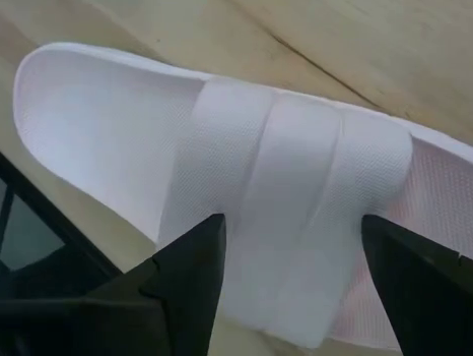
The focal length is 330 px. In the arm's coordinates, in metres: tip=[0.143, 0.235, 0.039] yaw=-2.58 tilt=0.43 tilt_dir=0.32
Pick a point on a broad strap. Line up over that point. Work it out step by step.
Broad strap: pixel (284, 183)
Where the gripper would land: (316, 214)
Offset right in the picture ~ -0.011 m
Offset up in the picture ~ 0.011 m
Picture right, in the arm's axes = (cos(yaw), sin(yaw)) = (cos(-2.58), sin(-2.58)) = (-0.846, -0.533)
Picture up, in the arm's axes = (-sin(yaw), cos(yaw)) = (0.533, -0.846)
Move = offset right * picture right + offset up * picture up = -0.011 * (-0.846, -0.533) + 0.011 * (0.533, -0.846) = (0.015, -0.003) m
Goal = tip + move = (0.143, 0.235) + (0.015, -0.003) = (0.158, 0.232) m
Distance to move = sqrt(0.015**2 + (-0.003)**2) = 0.015 m
Lined up to begin with (within 0.02 m)? 0.015 < 0.02, so yes
